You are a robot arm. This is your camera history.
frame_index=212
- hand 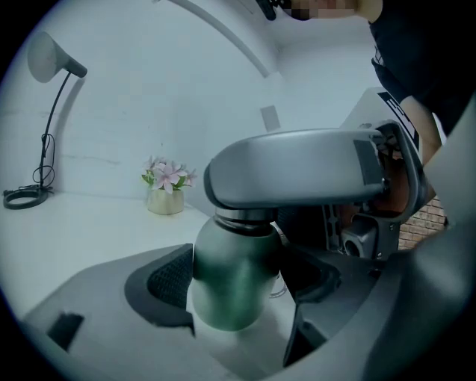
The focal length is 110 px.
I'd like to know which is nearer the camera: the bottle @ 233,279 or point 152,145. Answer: The bottle @ 233,279.
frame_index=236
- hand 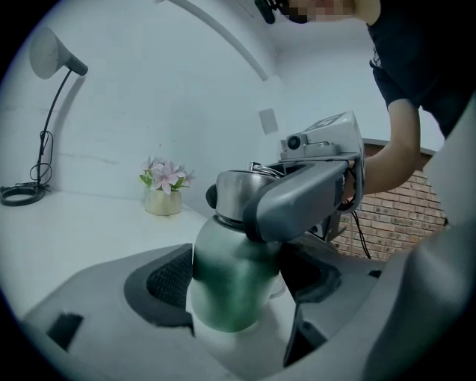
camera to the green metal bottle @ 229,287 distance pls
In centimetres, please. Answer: 5.9 cm.
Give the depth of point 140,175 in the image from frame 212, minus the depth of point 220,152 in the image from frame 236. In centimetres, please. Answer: -30.9 cm.
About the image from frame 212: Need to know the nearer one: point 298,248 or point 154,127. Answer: Point 298,248.
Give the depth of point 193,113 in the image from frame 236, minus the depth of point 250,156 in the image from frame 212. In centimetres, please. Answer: 47.4 cm.
